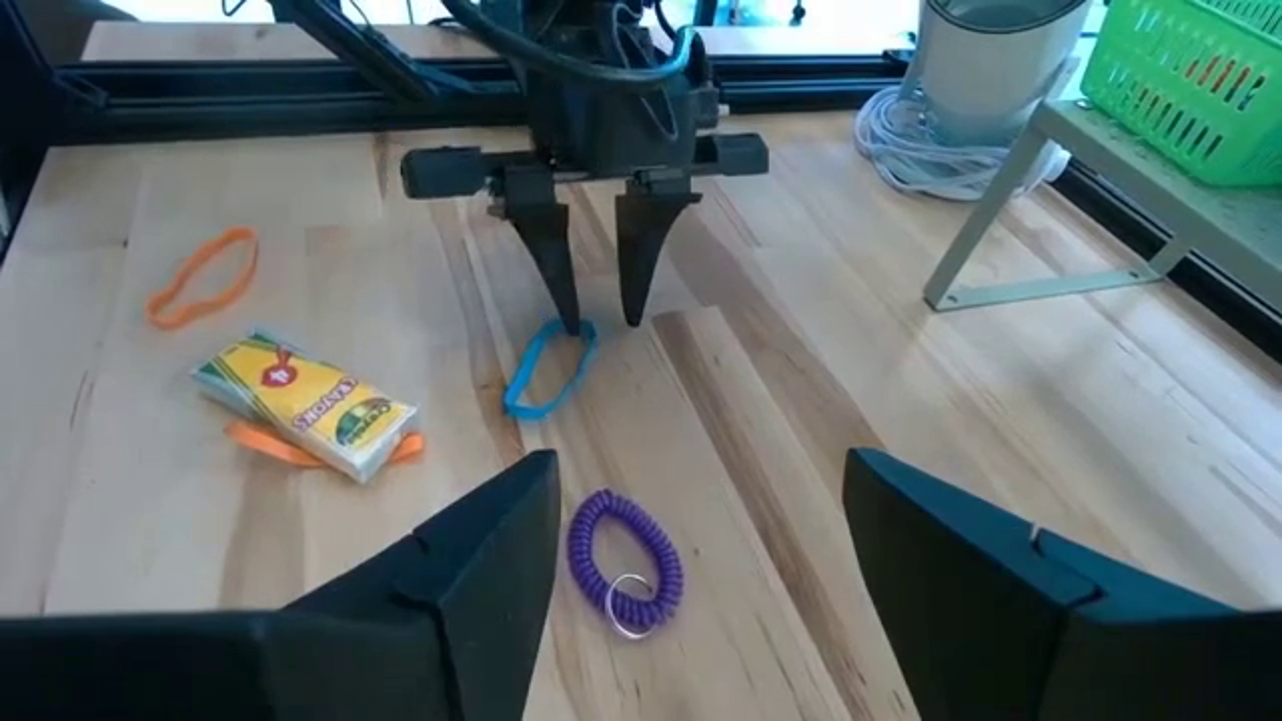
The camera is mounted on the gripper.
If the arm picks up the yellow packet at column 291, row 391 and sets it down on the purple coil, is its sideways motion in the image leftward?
no

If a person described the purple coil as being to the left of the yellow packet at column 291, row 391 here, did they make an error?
yes

